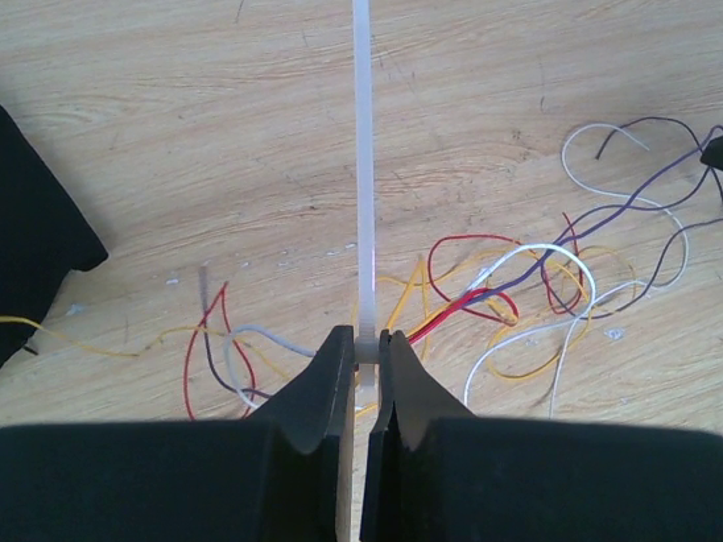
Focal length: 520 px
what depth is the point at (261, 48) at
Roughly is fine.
It's roughly 43 cm from the lens.
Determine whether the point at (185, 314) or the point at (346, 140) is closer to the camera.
The closer one is the point at (185, 314).
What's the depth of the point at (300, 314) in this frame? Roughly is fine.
38 cm, roughly.
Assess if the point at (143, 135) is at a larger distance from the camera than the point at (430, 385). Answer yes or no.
Yes.
